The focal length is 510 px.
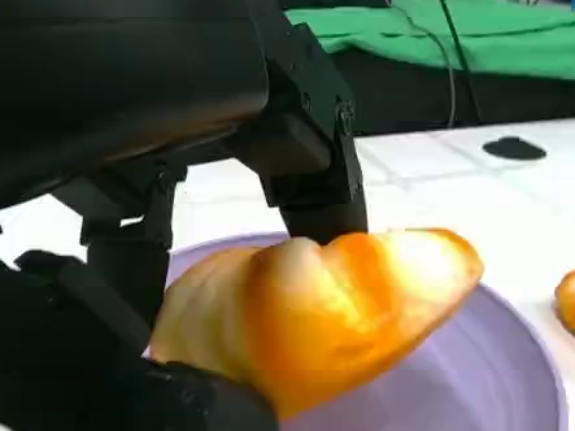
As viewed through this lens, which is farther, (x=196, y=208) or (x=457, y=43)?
(x=457, y=43)

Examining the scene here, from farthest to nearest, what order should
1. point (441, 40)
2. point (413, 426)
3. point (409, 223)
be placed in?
point (441, 40), point (409, 223), point (413, 426)

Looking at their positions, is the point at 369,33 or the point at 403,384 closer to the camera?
the point at 403,384

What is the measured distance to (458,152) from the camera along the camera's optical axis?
49.4cm

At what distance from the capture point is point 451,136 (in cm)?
53.7

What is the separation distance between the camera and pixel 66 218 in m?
0.372

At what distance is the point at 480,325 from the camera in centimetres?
23.5

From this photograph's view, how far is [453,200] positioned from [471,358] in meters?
0.191

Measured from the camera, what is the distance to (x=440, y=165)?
0.462 metres

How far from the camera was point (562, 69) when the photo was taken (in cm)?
54.0

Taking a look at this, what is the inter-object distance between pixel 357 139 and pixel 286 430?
0.378 meters

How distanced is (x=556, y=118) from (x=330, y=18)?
0.280 m

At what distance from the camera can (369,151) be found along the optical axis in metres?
0.501

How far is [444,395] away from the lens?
0.212m

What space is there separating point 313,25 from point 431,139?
0.563ft

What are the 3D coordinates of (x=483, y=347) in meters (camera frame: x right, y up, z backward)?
(0.088, -0.059, -0.228)

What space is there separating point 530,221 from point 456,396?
0.647ft

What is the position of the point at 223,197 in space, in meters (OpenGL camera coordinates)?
(-0.050, 0.013, -0.404)

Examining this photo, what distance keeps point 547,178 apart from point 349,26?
0.824 ft

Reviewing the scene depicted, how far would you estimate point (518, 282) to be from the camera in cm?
29.3

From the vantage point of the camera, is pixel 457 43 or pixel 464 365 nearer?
pixel 464 365

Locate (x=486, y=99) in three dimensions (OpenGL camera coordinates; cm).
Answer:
(21.2, 12.4, -55.6)

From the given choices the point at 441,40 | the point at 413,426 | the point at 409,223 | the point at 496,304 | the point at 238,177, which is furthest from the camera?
the point at 441,40
